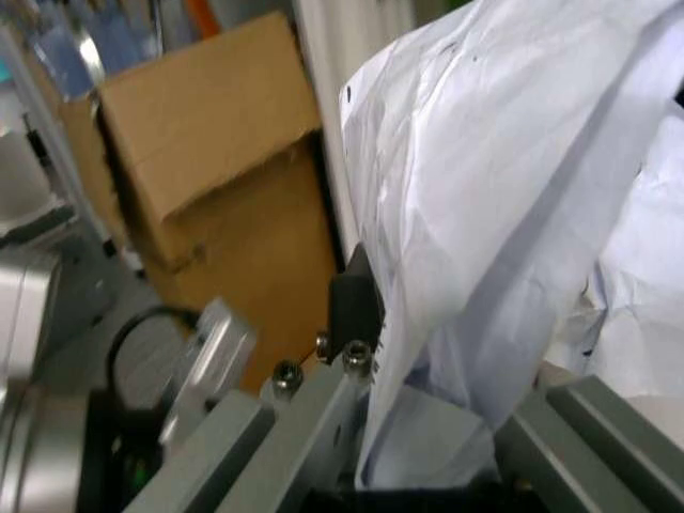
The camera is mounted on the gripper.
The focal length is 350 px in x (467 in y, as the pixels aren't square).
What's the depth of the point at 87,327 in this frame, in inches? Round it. 48 inches
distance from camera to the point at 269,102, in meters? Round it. 0.59 meters
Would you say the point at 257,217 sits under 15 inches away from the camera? no
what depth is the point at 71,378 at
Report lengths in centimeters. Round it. 104 centimeters
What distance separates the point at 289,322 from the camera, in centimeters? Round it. 77 centimeters
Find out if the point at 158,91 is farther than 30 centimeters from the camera yes
